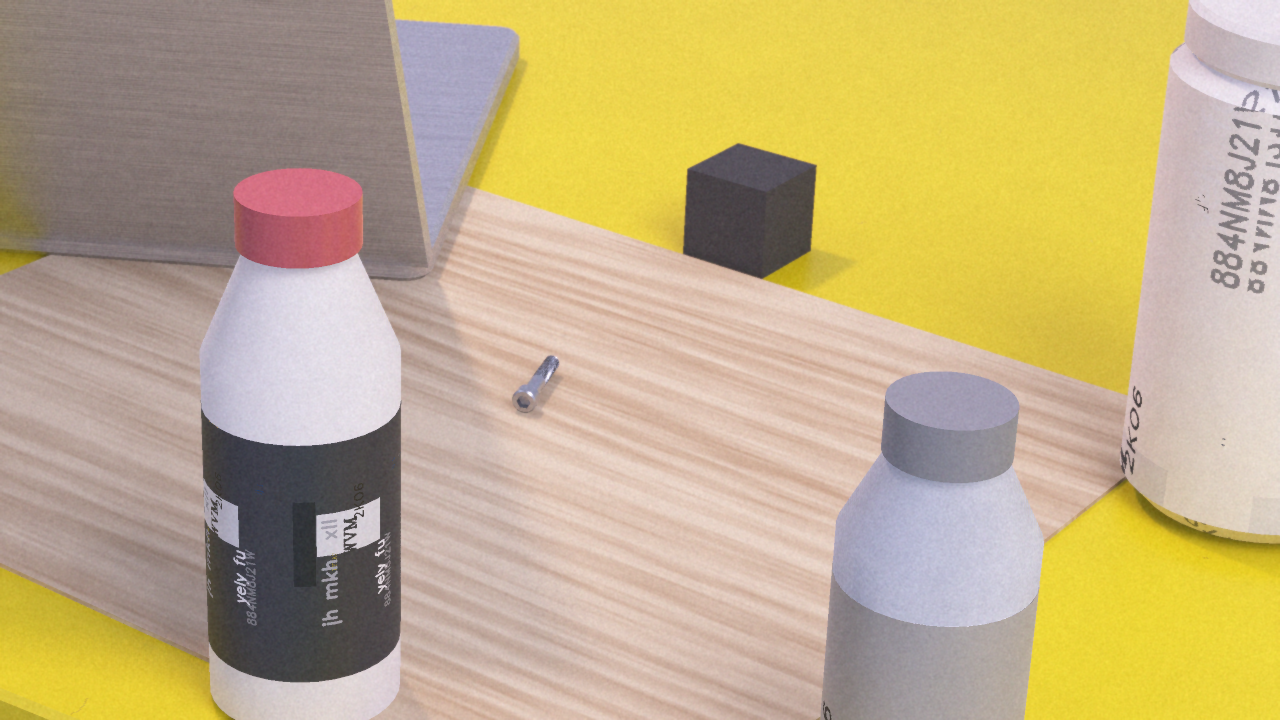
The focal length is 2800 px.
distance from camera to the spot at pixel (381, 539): 0.680 m
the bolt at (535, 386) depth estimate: 0.859 m
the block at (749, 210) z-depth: 0.950 m
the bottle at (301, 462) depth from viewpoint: 0.659 m
